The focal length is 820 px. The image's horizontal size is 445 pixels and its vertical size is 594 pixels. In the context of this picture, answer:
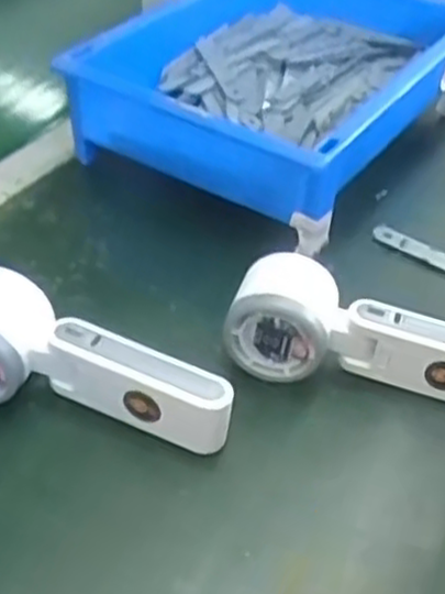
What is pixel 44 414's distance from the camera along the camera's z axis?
44.5 cm

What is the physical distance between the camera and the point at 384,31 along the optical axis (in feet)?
2.397

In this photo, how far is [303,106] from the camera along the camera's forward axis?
63.3cm

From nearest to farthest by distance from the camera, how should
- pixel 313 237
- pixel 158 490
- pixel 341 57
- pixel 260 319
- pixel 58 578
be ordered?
pixel 58 578 < pixel 158 490 < pixel 260 319 < pixel 313 237 < pixel 341 57

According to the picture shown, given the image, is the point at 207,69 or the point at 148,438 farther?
the point at 207,69

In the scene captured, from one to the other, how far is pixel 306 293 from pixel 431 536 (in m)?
0.148

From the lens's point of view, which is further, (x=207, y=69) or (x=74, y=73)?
(x=207, y=69)

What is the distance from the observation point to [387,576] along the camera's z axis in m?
0.378

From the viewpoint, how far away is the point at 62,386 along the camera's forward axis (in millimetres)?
446

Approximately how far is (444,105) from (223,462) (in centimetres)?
43.3

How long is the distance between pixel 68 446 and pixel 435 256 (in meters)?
0.286

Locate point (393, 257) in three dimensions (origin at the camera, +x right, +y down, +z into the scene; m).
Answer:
(0.120, -0.027, 0.567)

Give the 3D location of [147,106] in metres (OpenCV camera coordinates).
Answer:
(-0.048, -0.124, 0.544)

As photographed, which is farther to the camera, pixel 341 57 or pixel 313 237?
pixel 341 57

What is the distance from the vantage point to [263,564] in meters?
0.377

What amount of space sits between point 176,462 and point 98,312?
0.133 metres

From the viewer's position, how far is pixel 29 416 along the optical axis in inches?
17.53

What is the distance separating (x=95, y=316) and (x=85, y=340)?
89 millimetres

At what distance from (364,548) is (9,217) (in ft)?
1.106

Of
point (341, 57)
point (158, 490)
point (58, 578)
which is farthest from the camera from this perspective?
point (341, 57)

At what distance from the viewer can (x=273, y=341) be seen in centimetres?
45.4

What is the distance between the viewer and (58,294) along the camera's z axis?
522 millimetres

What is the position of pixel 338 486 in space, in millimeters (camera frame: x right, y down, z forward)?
(61, 99, 419)
